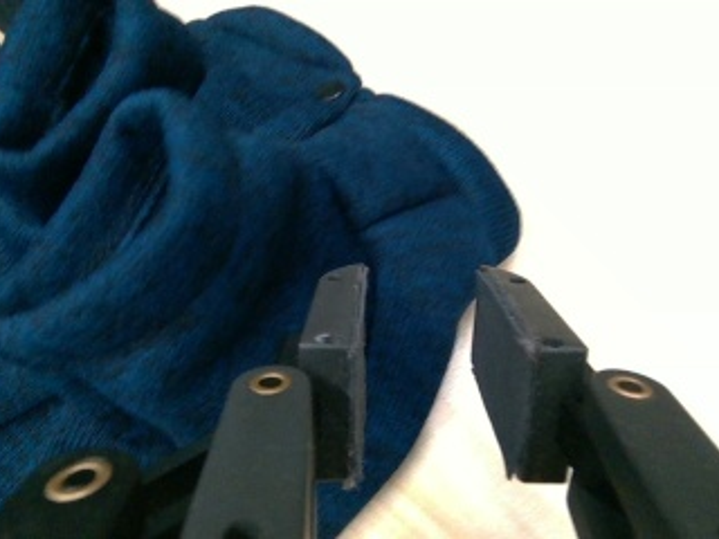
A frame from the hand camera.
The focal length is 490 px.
[INFO] deeper of pixel (61, 158) and pixel (610, 178): pixel (610, 178)
[INFO] nearer item, pixel (111, 230) vs the cloth @ (425, 203): pixel (111, 230)
[INFO] true distance the cloth @ (425, 203) to pixel (407, 515) (m): 0.102
